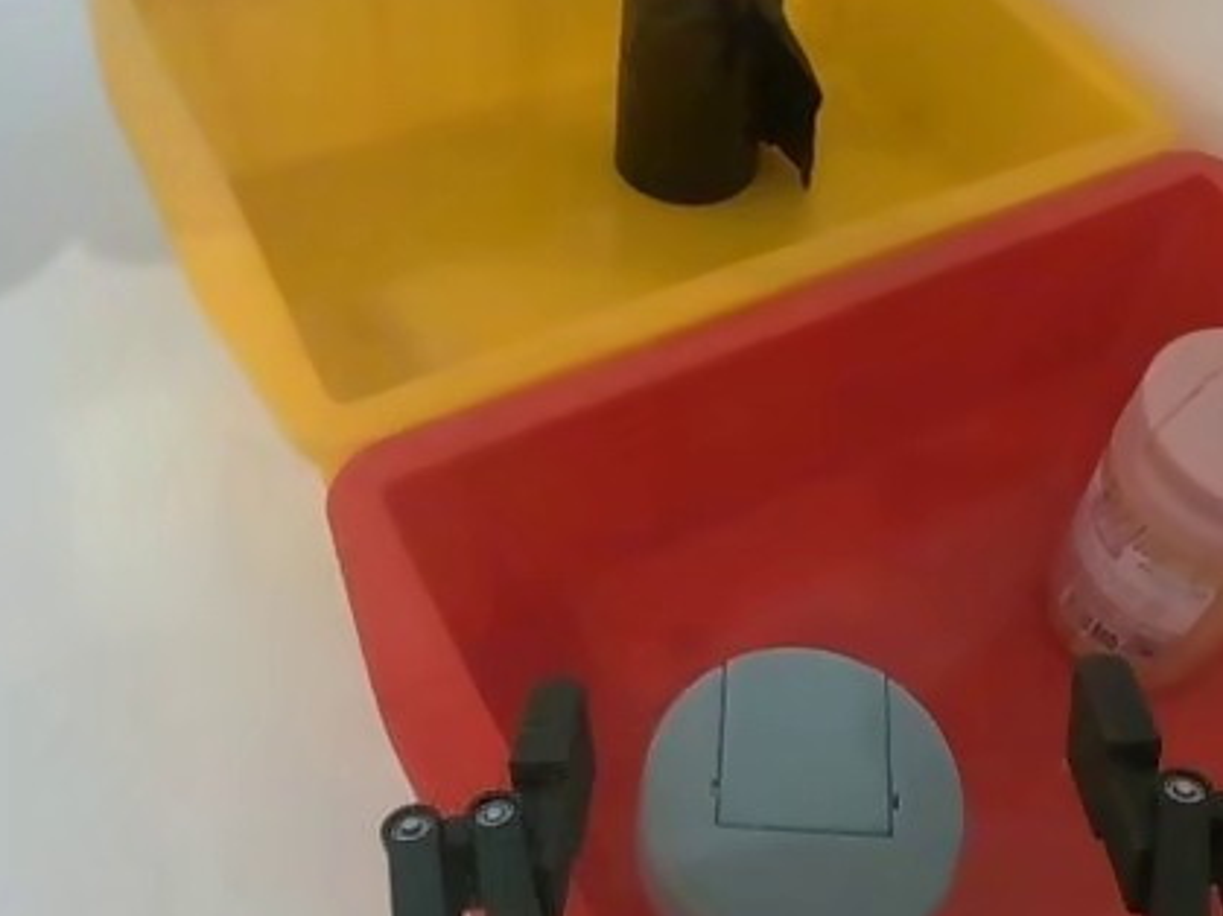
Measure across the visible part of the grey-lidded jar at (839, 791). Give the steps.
Actual size ≈ 4.9 cm
Endpoints: (639, 810), (959, 781)
Size in the image = sqrt((959 - 639)^2 + (810 - 781)^2) = 321 px
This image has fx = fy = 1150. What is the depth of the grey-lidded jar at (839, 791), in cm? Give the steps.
Distance = focal length * actual size / size in the image = 1150 * 4.9 / 321 = 17.6 cm
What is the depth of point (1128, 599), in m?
0.256
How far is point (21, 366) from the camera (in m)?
0.310
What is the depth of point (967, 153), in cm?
37.8
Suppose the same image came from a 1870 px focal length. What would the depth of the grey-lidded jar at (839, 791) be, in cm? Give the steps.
Distance = focal length * actual size / size in the image = 1870 * 4.9 / 321 = 28.5 cm
